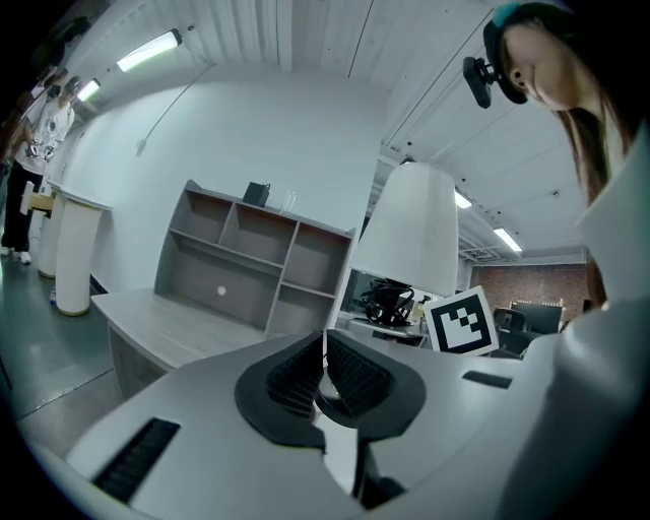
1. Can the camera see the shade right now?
Yep.
